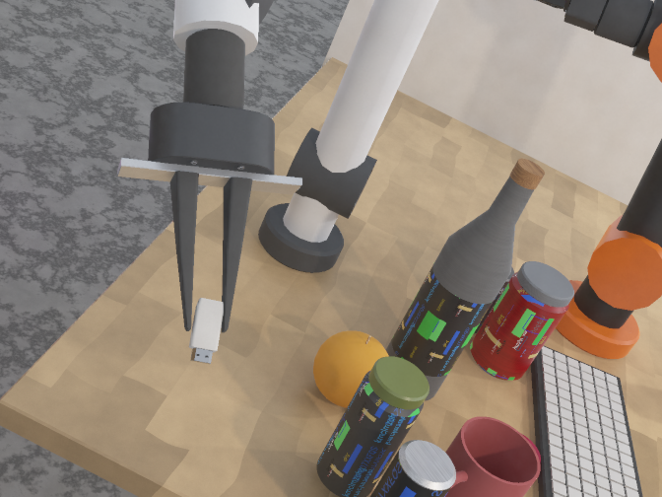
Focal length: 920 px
Q: Which is the closer of the two, the plug near column 206, row 329 or the surface at column 470, row 351?
A: the plug near column 206, row 329
Q: What distance is there between the jar near column 521, row 320 and the bottle near column 464, row 282? Round it.
A: 17 cm
Q: From where this photo was taken, how far away is the surface at column 550, row 191? Round it.
A: 167 cm
Q: What's the camera depth reading for the bottle near column 464, row 282? Round it.
A: 95 cm
Q: Could you estimate how much farther the surface at column 24, row 112 is from the camera than the surface at column 585, row 389? Round it.
A: 160 cm
Q: Say how far the surface at column 550, row 191 is from the plug near column 206, row 329. Round it.
A: 115 cm
Q: I'd like to know the distance between the surface at column 24, row 112 and the surface at column 585, row 389. Round it.
A: 211 cm
